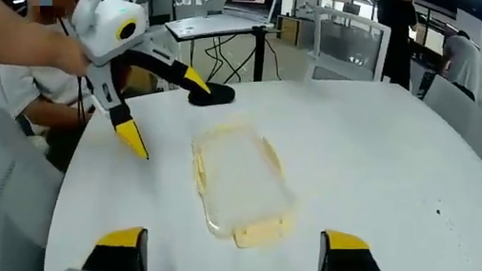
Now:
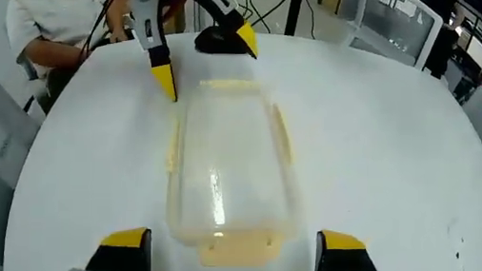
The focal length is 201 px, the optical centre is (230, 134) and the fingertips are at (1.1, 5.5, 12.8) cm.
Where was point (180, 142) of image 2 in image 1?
[203, 171]
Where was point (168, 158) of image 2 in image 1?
[197, 183]
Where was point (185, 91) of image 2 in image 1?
[187, 140]
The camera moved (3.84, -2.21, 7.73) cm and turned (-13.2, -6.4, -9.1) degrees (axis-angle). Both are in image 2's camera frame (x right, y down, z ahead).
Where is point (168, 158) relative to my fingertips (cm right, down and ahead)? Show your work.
In image 1: (197, 183)
Lens distortion: small
With the camera's turn undone = (197, 183) rotated by (13.2, 6.4, 9.1) degrees = (217, 132)
Shift in x = 217 - 168 = 49 px
Pixels from centre = 217 - 230 = -13 px
Depth = (focal length · move right - pixels from centre · move ahead) / shift = (201 · 3.84 - (-13) · 7.73) / 49 = (771.84 - (-100.49)) / 49 = 872.33 / 49 = 17.8 cm
Right of the camera ≈ -5.8 cm
Down from the camera ≈ 2.2 cm
Offset = (right, down, depth) - fingertips = (-5.8, 2.2, 17.8) - (1.1, 5.5, 12.8) = (-6.9, -3.3, 5.0) cm
Between the fingers? no
